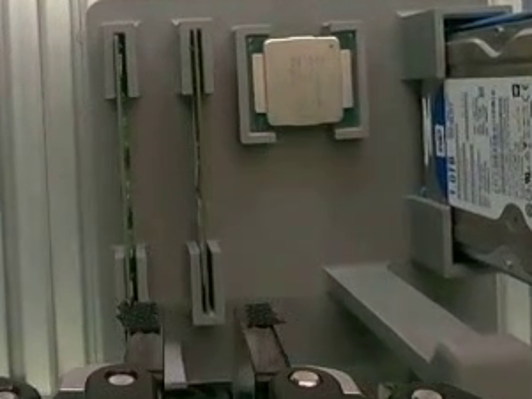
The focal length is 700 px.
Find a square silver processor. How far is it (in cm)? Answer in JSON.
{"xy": [299, 73], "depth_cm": 34.2}
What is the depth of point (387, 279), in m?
0.339
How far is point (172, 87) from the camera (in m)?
0.351
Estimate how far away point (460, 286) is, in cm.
36.3
